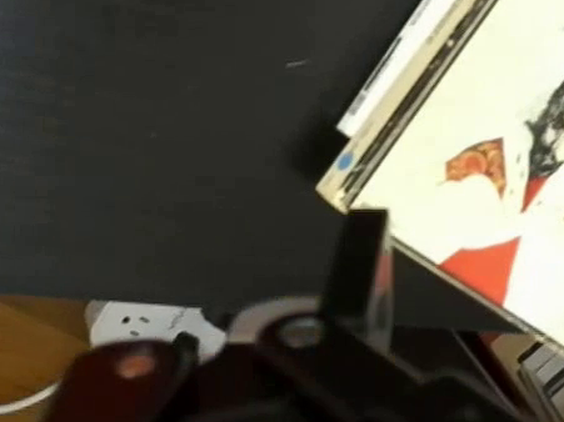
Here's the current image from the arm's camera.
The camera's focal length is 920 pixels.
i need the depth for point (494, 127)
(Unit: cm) 28.3 cm
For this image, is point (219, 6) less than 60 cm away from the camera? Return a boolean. True
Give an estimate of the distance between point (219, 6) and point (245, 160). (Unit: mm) 46 mm
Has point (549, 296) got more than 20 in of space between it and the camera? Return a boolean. False
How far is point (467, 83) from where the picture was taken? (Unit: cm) 27.6 cm
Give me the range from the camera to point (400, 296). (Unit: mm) 305 mm
